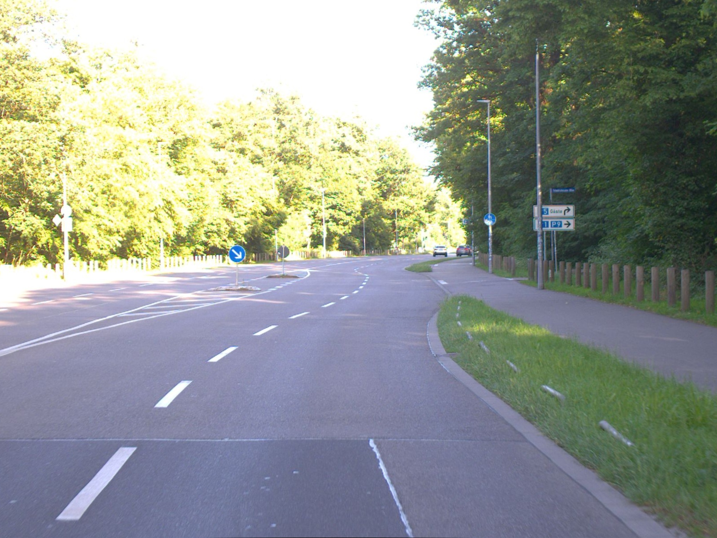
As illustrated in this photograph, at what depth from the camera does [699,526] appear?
332 inches

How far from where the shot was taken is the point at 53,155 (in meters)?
67.5

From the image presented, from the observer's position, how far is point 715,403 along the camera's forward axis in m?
13.4

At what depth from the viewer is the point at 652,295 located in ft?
114

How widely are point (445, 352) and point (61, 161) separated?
56.2m

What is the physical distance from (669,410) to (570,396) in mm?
2118

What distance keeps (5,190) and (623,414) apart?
63.8m

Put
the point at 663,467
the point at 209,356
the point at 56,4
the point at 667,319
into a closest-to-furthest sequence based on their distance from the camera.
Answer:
the point at 663,467, the point at 209,356, the point at 667,319, the point at 56,4

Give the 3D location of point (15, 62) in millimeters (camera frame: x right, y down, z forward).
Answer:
(-15283, -9155, 68054)

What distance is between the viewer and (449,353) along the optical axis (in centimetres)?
2210

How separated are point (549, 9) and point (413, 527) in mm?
28009

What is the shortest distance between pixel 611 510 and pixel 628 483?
2.56 feet

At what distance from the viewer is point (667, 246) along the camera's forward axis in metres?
42.9

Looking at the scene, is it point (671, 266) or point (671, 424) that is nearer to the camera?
point (671, 424)

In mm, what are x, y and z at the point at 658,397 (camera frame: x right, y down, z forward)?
(2567, 1098, 13212)

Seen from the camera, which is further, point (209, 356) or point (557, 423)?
point (209, 356)

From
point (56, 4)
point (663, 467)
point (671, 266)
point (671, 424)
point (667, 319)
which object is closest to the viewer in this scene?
point (663, 467)

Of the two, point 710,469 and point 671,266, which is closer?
point 710,469

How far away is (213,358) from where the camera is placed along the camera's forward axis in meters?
20.8

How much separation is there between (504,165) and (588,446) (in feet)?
217

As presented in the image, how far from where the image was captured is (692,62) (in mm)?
35510

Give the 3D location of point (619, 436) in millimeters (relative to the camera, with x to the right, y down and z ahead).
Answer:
(1852, 1182, 10941)

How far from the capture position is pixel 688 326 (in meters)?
27.0
